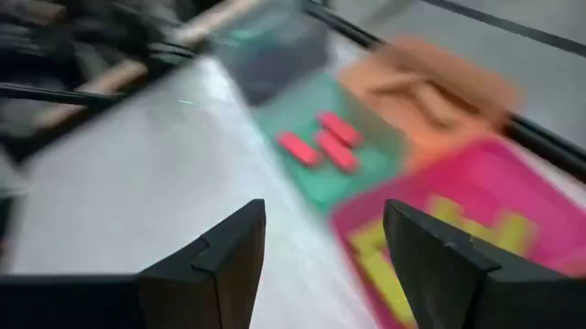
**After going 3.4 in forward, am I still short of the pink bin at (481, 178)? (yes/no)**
yes

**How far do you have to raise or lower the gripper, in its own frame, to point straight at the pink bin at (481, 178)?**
down: 3.0 in

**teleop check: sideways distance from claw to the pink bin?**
right: 8.0 in

